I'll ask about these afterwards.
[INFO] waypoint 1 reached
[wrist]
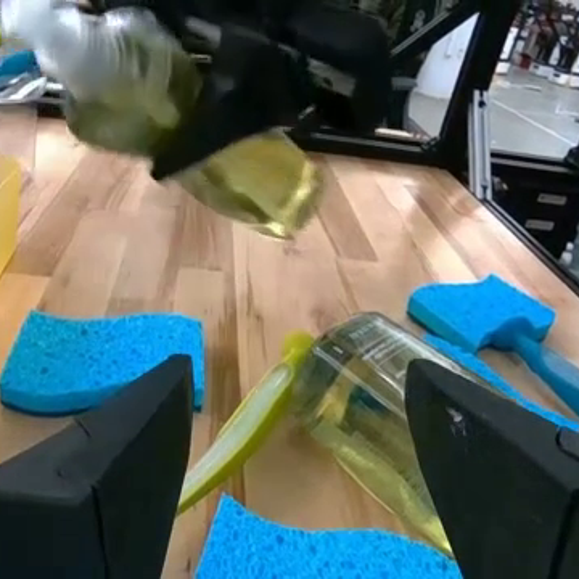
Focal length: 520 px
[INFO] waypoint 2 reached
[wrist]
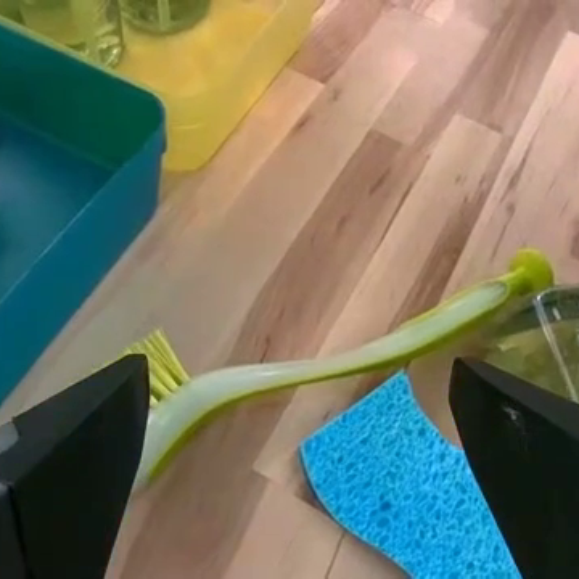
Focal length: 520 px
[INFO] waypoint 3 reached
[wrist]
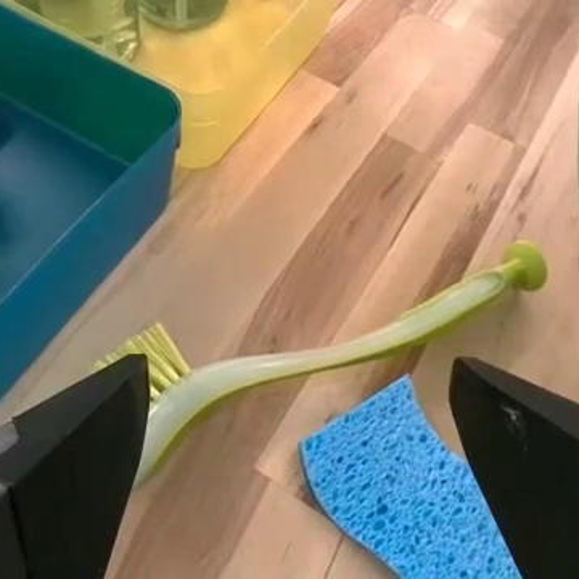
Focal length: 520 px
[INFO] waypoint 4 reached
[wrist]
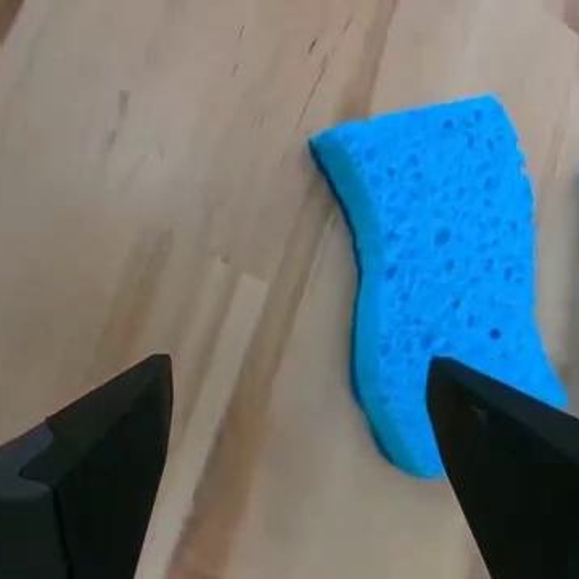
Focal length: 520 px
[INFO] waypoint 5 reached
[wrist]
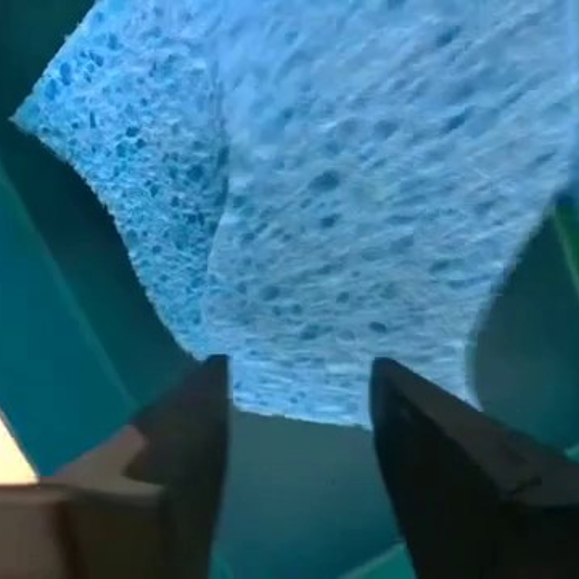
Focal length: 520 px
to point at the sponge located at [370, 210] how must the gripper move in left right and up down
Right: 1.3 cm / up: 3.4 cm.
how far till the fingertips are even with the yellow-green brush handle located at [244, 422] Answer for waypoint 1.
14.6 cm.
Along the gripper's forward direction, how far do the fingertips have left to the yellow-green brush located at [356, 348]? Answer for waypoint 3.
14.8 cm.
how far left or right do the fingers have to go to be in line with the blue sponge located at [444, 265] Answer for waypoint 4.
Right: 4.3 cm.
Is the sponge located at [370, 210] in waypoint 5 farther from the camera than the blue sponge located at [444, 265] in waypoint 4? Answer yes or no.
No.
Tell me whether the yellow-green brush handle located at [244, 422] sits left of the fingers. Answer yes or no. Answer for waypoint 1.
Yes.
